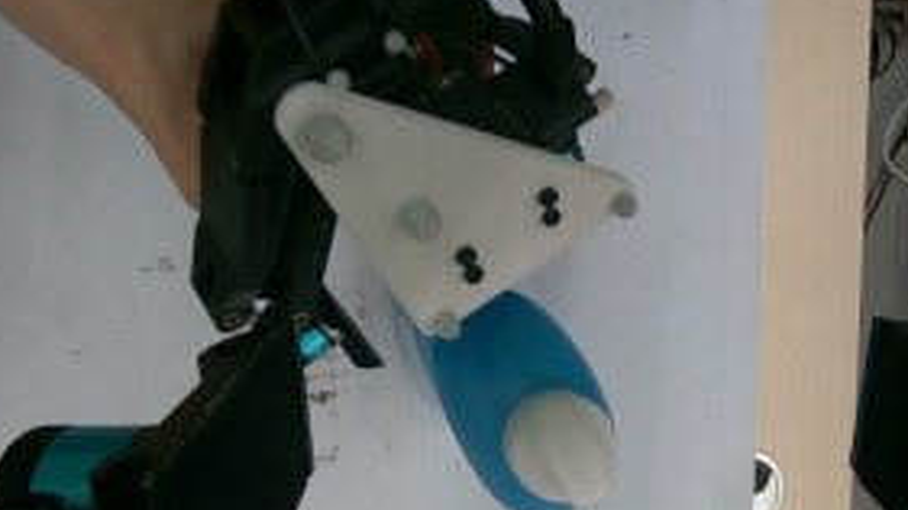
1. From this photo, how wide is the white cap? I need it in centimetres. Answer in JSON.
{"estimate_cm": 3}
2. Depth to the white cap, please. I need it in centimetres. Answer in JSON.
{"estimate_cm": 21}
